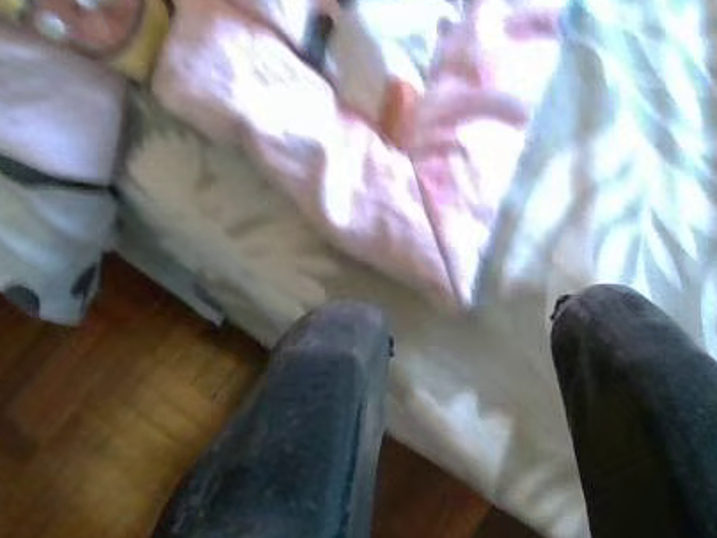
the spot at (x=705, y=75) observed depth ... 11.5 in
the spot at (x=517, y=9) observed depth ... 10.9 in
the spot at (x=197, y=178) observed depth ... 12.2 in
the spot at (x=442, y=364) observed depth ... 11.7 in
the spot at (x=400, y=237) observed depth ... 10.5 in
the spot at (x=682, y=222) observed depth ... 11.1 in
